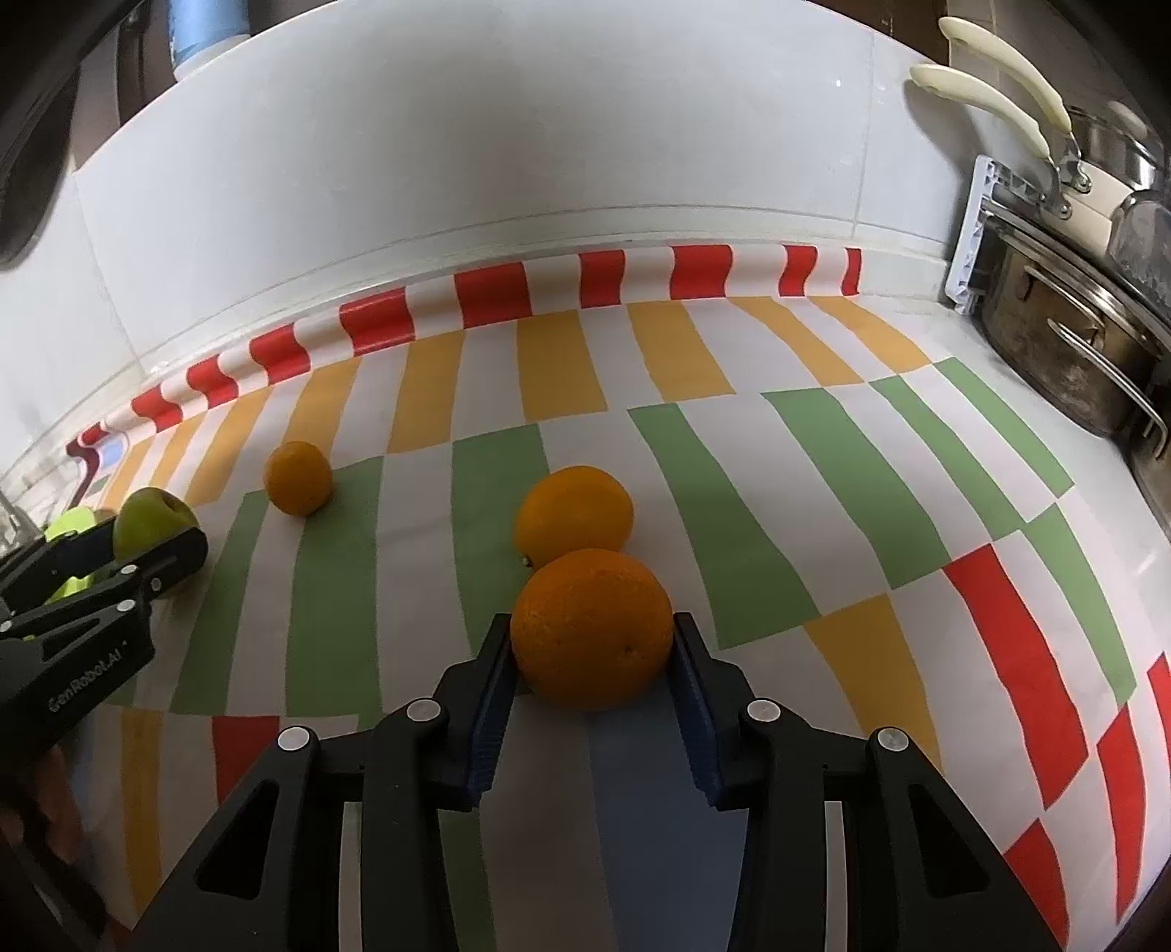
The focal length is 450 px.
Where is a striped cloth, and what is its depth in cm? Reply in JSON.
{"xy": [863, 530], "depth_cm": 15.0}
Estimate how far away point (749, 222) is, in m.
0.260
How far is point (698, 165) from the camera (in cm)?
22.8
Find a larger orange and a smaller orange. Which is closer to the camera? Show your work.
Larger orange: at (591, 616), depth ≈ 9.8 cm
Smaller orange: at (298, 477), depth ≈ 15.3 cm
Comparison: 9.8 < 15.3
Answer: larger orange
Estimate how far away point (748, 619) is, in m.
0.131
